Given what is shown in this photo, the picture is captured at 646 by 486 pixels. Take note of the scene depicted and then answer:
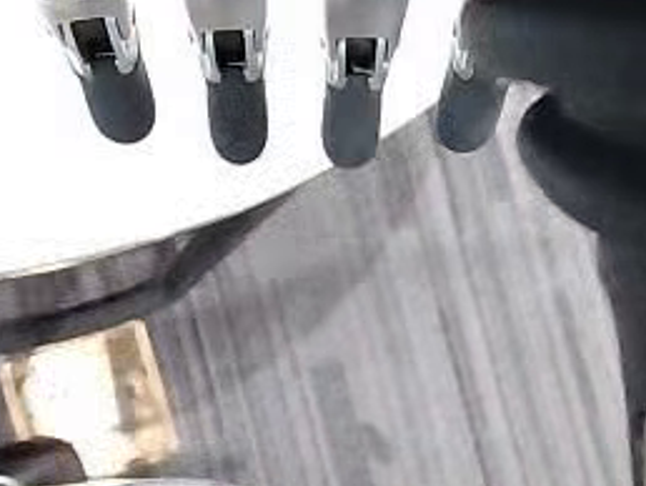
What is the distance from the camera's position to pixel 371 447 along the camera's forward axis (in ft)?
2.200

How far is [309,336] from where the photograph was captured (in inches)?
26.51

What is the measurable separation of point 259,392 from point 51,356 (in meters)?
0.172

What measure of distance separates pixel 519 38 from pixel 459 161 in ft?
2.293

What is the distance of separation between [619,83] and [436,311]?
0.666 meters

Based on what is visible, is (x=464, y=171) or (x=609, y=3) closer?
(x=609, y=3)

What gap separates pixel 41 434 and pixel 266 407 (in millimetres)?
184

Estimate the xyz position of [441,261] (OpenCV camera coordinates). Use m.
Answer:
(0.114, 0.019, 0.726)

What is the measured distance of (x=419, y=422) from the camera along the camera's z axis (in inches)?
27.24

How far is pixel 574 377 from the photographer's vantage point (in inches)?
29.20

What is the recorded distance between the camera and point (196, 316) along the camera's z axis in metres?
0.645

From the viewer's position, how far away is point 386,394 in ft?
2.257

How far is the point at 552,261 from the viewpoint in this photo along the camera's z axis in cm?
76.2

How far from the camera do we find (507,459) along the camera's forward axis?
704mm

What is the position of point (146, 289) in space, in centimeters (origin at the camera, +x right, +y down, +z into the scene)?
(-14.1, 3.8, 60.6)

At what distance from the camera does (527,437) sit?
71.5cm

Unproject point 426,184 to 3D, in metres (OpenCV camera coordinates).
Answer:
(0.100, -0.054, 0.741)

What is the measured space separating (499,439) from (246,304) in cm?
27.5

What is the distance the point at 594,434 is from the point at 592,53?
0.751 m
